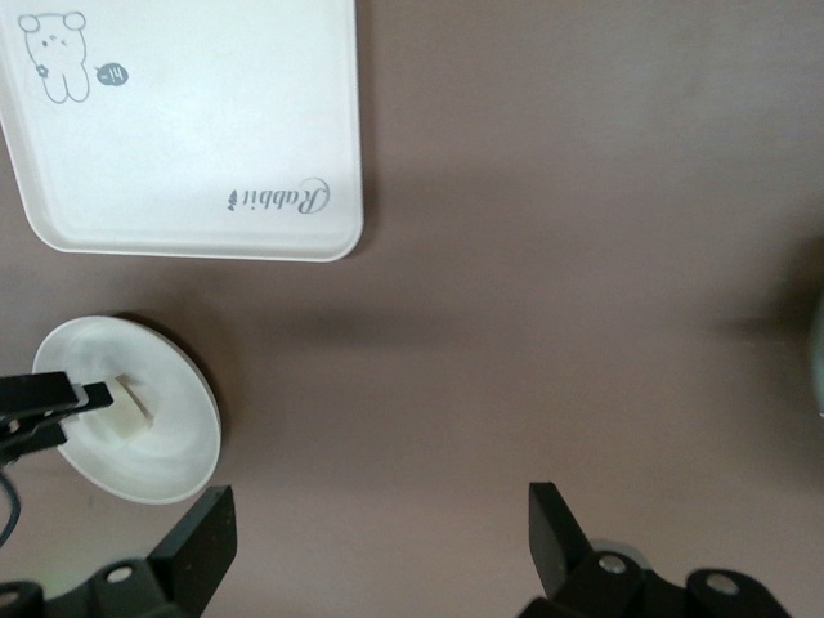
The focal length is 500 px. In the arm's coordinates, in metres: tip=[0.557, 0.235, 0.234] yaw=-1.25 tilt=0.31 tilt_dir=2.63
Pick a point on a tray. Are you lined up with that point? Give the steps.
Tray: pixel (178, 128)
Going straight down, the gripper lands at: (469, 292)
Offset right in the picture ≈ -0.229 m
Offset up in the picture ≈ 0.123 m
Picture right, in the arm's axes = (cos(yaw), sin(yaw)) = (cos(-1.25), sin(-1.25)) = (0.315, -0.949)
Picture up, in the arm's axes = (-sin(yaw), cos(yaw)) = (0.949, 0.315)
Move = offset right × picture right + offset up × picture up = -0.229 × (0.315, -0.949) + 0.123 × (0.949, 0.315) = (0.045, 0.256) m
New position = tip + move = (0.557, 0.235) + (0.045, 0.256) = (0.602, 0.491) m
Distance to move = √(0.045² + 0.256²) = 0.260 m
Lined up (within 0.02 m)? 0.260 ≥ 0.02, so no
